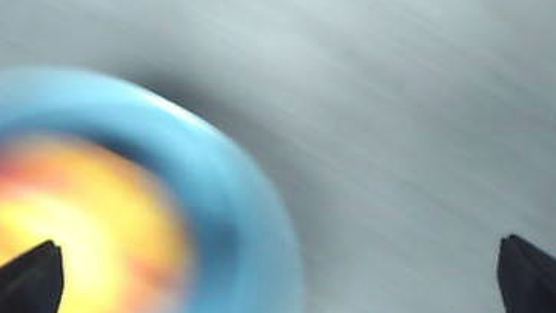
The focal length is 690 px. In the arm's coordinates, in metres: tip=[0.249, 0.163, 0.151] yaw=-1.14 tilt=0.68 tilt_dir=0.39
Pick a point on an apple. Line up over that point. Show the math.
Apple: pixel (97, 258)
Spot straight below the gripper: (269, 282)
Offset right in the image: about -0.047 m
Offset up in the image: about 0.004 m
Image right, in the arm's axes = (cos(yaw), sin(yaw)) = (cos(-1.14), sin(-1.14)) = (0.418, -0.909)
Image up, in the arm's axes = (-sin(yaw), cos(yaw)) = (0.909, 0.418)
Move = offset right * image right + offset up * image up = -0.047 * (0.418, -0.909) + 0.004 * (0.909, 0.418) = (-0.016, 0.044) m
Goal = tip + move = (0.249, 0.163) + (-0.016, 0.044) = (0.233, 0.207) m
Distance to move = sqrt((-0.016)^2 + 0.044^2) = 0.047 m
Lined up before the move (within 0.02 m)? 0.047 >= 0.02, so no
